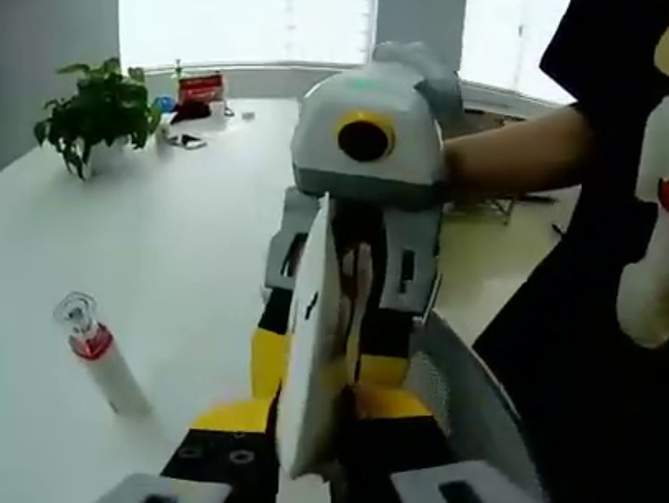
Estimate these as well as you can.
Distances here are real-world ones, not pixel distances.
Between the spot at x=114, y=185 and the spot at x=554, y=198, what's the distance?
About 350.1cm.
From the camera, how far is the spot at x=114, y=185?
About 78.8cm.
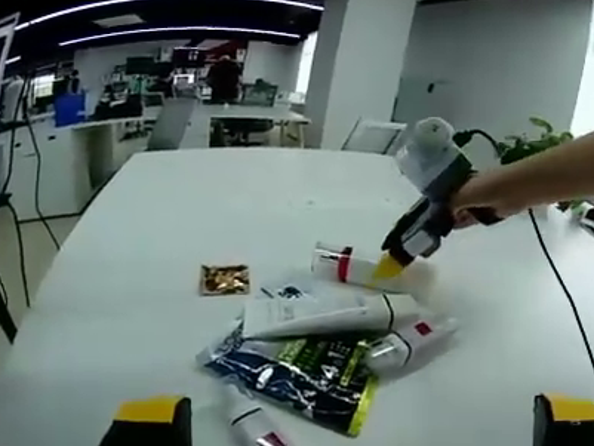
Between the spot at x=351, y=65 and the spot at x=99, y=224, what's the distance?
About 279.4cm.
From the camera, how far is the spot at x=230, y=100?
About 405.5cm.
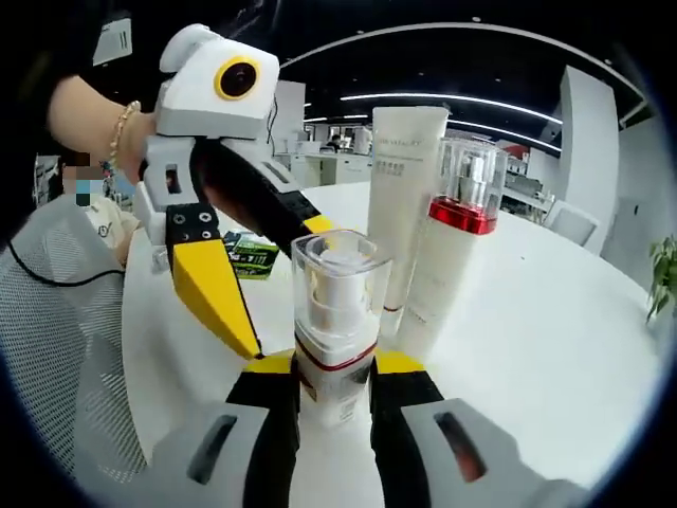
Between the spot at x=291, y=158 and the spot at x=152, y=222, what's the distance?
About 393.1cm.
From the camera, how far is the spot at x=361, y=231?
About 42.5cm.
